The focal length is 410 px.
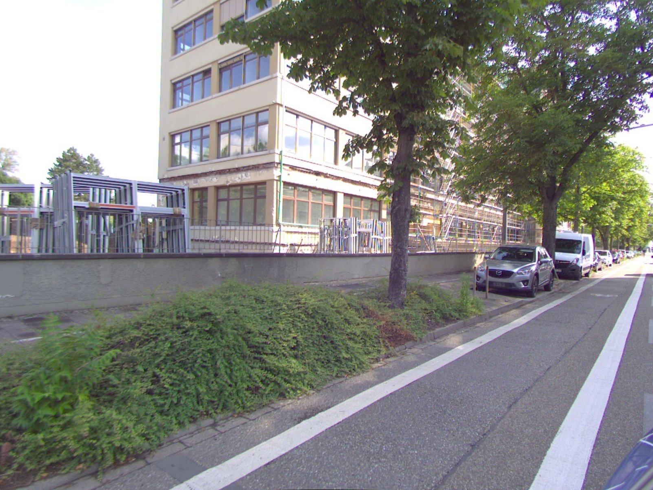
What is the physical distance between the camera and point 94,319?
675cm

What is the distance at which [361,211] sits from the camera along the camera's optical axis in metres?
30.1

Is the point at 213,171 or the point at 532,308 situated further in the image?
the point at 213,171

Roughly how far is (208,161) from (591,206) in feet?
85.0

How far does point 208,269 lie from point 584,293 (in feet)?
41.2

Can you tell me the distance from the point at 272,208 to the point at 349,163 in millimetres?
9932

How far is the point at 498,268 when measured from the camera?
13.0 m

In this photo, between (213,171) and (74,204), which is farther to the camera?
(213,171)

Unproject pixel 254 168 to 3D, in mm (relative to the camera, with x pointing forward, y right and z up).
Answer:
(23969, -4259, 4399)

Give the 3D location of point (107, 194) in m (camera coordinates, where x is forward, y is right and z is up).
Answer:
(9.43, -5.10, 1.13)

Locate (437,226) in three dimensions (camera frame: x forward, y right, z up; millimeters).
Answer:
(40431, 11107, 1850)

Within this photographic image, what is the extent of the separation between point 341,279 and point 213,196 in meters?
16.3

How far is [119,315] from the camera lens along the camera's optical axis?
708 centimetres

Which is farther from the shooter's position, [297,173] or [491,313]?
[297,173]

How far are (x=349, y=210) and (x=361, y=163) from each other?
3.72 metres

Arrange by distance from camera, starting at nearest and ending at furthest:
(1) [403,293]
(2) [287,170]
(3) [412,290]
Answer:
(1) [403,293], (3) [412,290], (2) [287,170]

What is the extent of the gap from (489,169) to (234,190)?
18.2 metres

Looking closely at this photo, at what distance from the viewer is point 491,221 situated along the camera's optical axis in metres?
51.1

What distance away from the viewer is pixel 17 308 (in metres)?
6.48

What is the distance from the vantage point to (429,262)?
1795 cm

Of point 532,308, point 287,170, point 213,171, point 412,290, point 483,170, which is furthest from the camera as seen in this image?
point 213,171

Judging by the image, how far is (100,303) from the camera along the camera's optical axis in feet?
24.1

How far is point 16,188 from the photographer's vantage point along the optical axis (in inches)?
378
